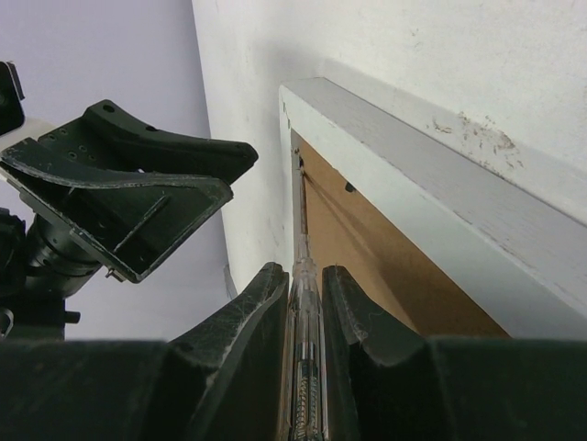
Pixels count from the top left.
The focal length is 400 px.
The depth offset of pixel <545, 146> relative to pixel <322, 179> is -8.8 cm.
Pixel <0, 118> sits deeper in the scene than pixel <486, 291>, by 15.4 cm.
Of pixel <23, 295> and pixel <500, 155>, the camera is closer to pixel <500, 155>.
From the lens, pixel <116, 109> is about 28.0 cm away.
